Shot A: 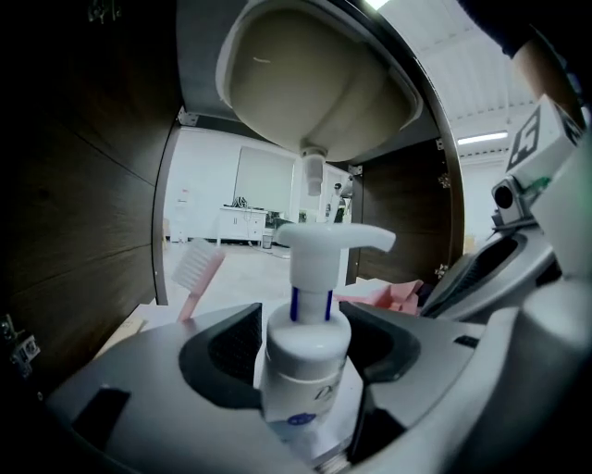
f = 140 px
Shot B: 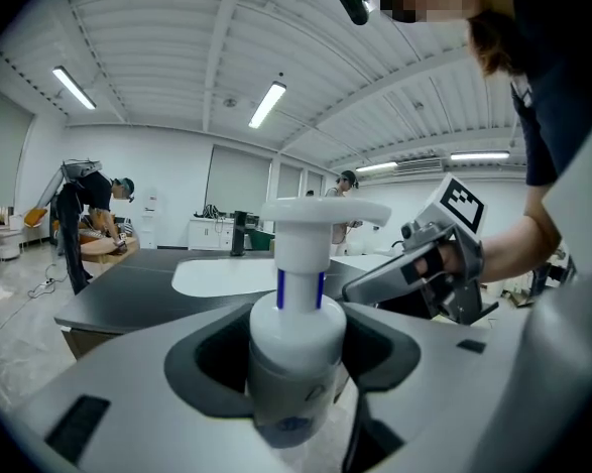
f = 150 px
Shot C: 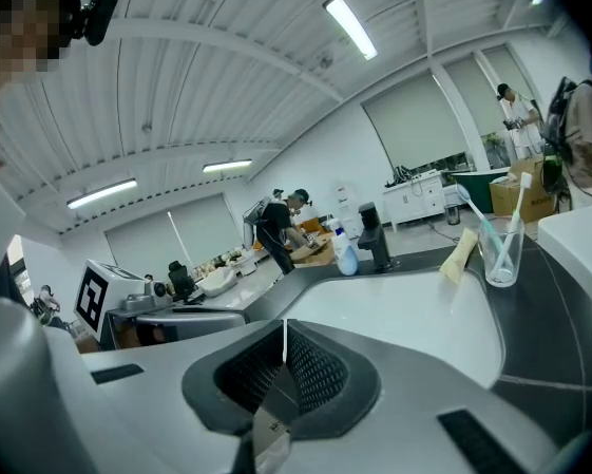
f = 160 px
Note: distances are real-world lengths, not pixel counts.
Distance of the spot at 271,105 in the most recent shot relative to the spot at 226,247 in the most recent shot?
3.79m.
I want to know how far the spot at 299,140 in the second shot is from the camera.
3.03m.
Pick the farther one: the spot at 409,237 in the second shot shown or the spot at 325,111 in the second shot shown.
The spot at 325,111 in the second shot shown.
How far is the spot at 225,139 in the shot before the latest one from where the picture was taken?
3.07m.
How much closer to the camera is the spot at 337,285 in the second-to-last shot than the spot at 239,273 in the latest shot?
3.80m.
